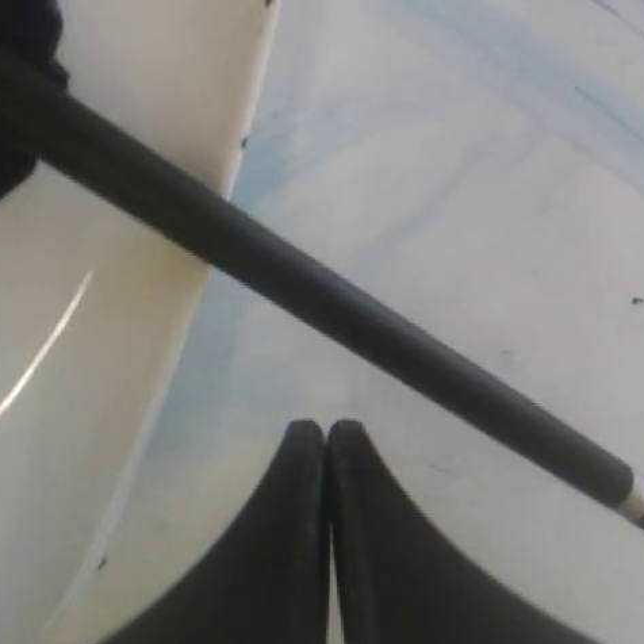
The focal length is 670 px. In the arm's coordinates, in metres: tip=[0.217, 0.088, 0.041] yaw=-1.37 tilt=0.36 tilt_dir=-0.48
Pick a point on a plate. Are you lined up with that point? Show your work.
Plate: at (84, 407)
Spot straight below the gripper: (283, 430)
Gap right in the picture ≈ -0.043 m
Gap up in the picture ≈ 0.008 m
Picture right, in the arm's axes = (cos(yaw), sin(yaw)) = (cos(-1.37), sin(-1.37)) = (0.199, -0.980)
Picture up, in the arm's axes = (-sin(yaw), cos(yaw)) = (0.980, 0.199)
Move = gap right × picture right + gap up × picture up = -0.043 × (0.199, -0.980) + 0.008 × (0.980, 0.199) = (-0.001, 0.044) m
Goal = tip + move = (0.217, 0.088) + (-0.001, 0.044) = (0.216, 0.132) m
Distance to move = √((-0.001)² + 0.044²) = 0.044 m
Lined up (within 0.02 m)? 0.044 ≥ 0.02, so no
